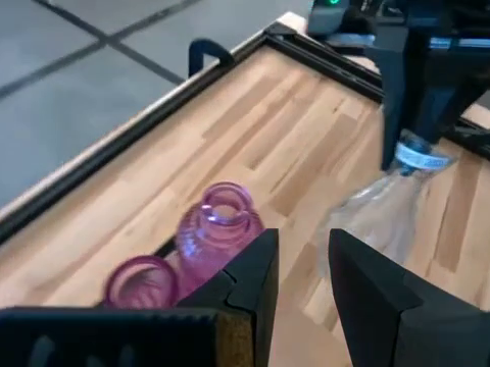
The lateral correction needed for the pink vases @ [216, 223] is to the left.
In the pointing direction, the distance still to close between the jaws and the pink vases @ [216, 223] is 0.07 metres.
